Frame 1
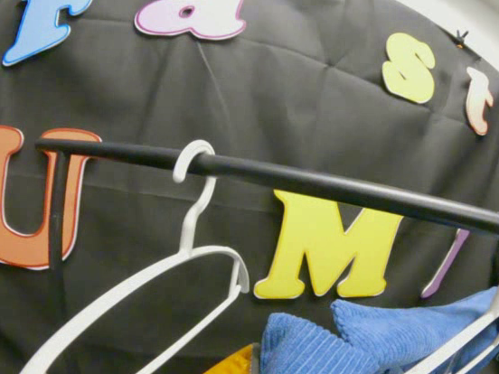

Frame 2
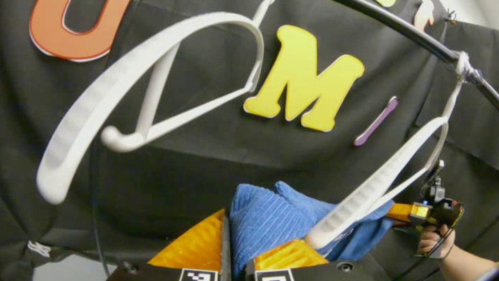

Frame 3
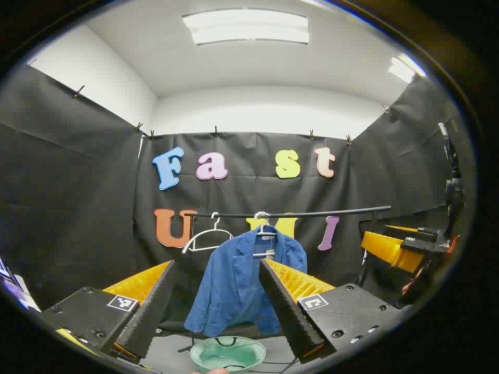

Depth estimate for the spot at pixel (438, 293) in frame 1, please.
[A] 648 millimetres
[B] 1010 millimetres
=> [A] 648 millimetres
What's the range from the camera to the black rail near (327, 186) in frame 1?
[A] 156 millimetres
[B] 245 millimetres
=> [A] 156 millimetres
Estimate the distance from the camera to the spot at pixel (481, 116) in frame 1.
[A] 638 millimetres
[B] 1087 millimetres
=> [A] 638 millimetres
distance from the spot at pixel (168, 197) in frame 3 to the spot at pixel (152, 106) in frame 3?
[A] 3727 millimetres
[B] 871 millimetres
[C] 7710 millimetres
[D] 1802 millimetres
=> [D] 1802 millimetres
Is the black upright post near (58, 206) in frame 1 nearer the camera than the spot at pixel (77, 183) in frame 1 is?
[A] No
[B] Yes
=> [B] Yes
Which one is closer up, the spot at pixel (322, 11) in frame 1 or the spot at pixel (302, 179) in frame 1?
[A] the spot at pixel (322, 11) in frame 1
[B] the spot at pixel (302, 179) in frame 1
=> [B] the spot at pixel (302, 179) in frame 1
